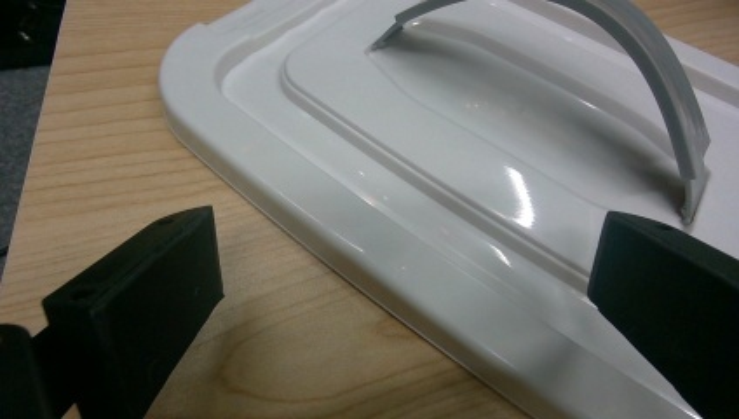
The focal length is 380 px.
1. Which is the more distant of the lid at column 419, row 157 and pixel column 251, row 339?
lid at column 419, row 157
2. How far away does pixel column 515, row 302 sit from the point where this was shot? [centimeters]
10
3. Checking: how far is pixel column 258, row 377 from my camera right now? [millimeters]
101
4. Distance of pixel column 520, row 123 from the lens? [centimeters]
14
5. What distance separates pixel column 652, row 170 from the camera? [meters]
0.14
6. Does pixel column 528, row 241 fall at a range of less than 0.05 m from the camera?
nope
